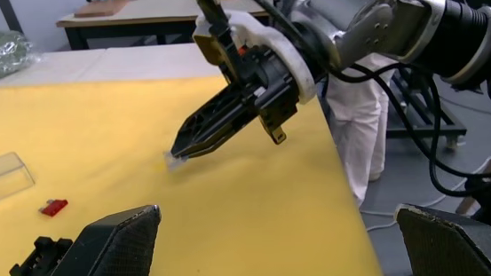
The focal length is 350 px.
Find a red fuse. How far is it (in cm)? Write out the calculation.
Location: (53, 206)
Endpoints: (44, 213), (60, 199)
Span in the image = √((60 − 44)² + (213 − 199)²) = 21 px
Real span ≈ 1.7 cm
Depth = focal length × real span ÷ span in the image = 350 × 1.7 ÷ 21 = 28.3 cm
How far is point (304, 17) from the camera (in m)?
0.277
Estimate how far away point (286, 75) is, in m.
0.268
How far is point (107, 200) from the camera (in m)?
0.299
